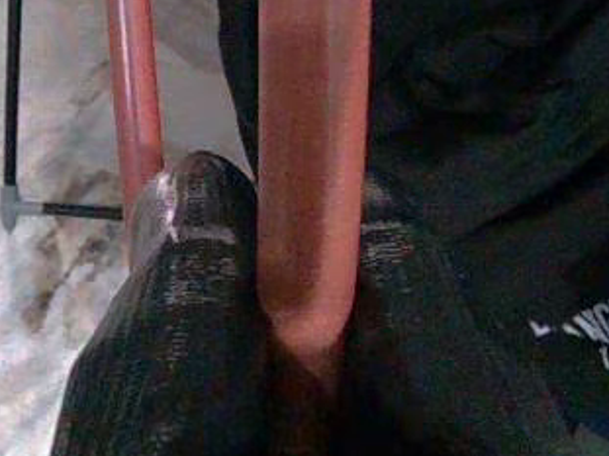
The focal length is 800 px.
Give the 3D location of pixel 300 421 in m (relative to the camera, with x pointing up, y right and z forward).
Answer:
(-0.017, -0.001, 0.070)

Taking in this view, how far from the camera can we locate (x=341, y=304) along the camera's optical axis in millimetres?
67

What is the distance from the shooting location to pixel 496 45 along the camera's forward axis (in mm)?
456

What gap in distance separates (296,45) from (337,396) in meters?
0.03

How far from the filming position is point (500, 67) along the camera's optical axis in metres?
0.46

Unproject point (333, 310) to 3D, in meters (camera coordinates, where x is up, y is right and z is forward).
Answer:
(-0.007, 0.002, 0.066)

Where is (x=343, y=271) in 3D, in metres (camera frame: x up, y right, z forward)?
(-0.003, 0.003, 0.065)

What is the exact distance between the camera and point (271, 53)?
0.06 m

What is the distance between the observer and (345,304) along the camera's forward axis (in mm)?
67

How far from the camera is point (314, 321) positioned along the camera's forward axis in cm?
6.6

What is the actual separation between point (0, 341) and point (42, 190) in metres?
0.26

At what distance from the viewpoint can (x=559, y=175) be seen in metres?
0.47

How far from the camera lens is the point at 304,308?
66mm

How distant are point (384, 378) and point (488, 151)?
429 millimetres

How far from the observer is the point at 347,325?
68 millimetres
